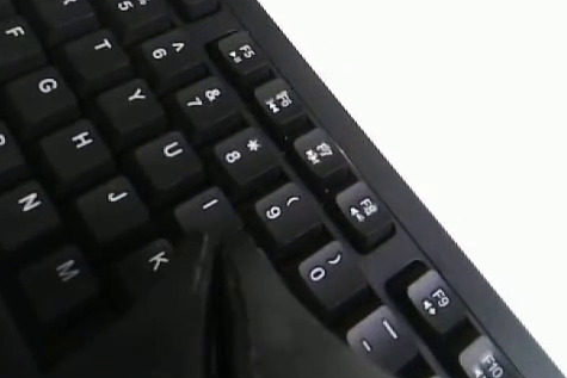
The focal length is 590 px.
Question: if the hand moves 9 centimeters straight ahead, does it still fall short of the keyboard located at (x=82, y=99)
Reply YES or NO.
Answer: NO.

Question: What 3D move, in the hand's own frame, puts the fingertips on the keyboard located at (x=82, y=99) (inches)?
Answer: left: 1.4 / up: 1.1 / forward: 2.2

